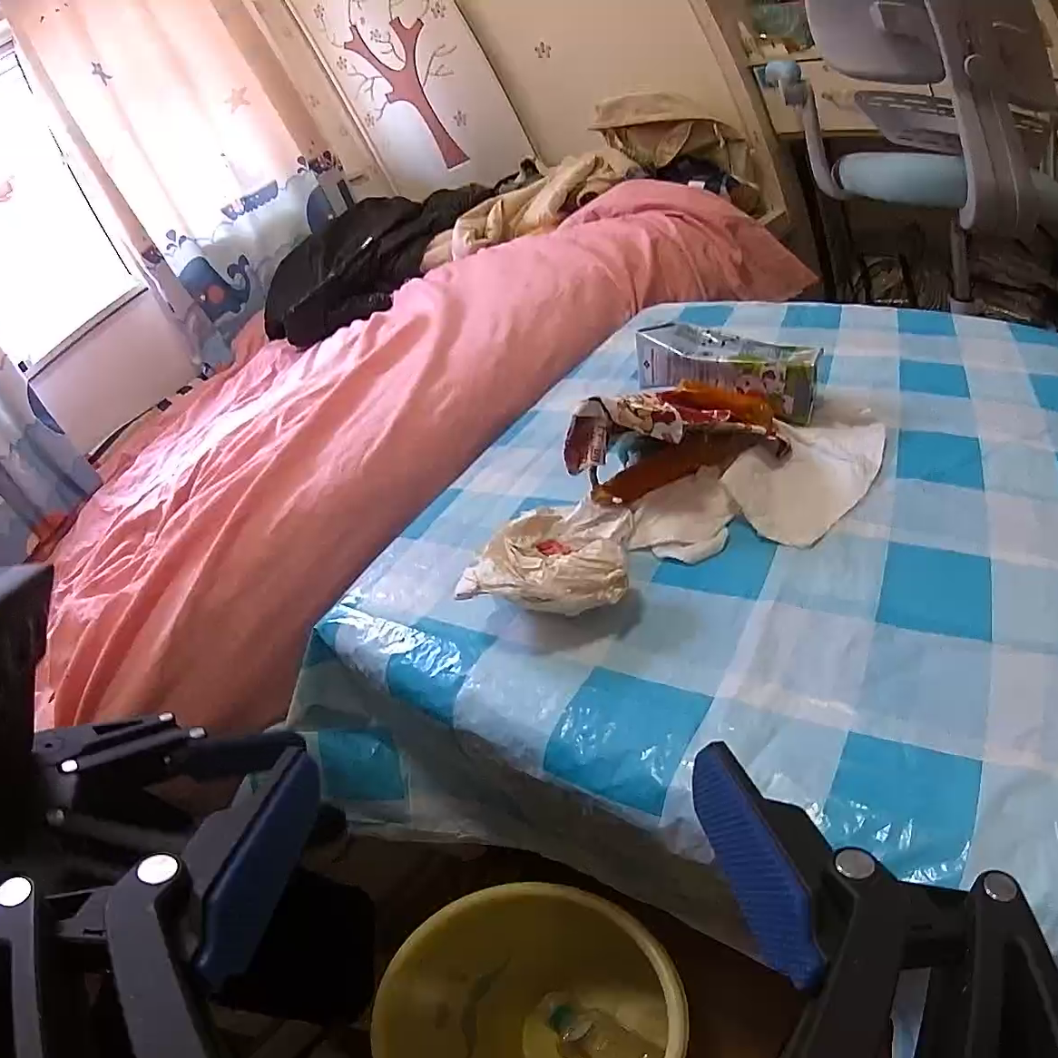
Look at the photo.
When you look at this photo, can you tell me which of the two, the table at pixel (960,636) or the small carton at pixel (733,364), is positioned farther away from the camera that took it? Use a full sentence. Between the table at pixel (960,636) and the small carton at pixel (733,364), the more distant from the lens is the small carton.
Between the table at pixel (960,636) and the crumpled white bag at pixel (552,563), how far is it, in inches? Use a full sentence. The distance separating the crumpled white bag at pixel (552,563) and the table at pixel (960,636) is roughly 7.5 in.
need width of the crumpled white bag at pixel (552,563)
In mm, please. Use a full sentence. The physical width of the crumpled white bag at pixel (552,563) comes out to 74 mm.
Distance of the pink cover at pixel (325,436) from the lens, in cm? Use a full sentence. The pink cover at pixel (325,436) has a depth from the camera of 46.3 cm.
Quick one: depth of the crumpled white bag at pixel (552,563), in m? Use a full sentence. The estimated depth of the crumpled white bag at pixel (552,563) from the camera is 0.263 m.
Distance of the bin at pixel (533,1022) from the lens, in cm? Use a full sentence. From the viewpoint of this photo, the bin at pixel (533,1022) is 44.6 cm away.
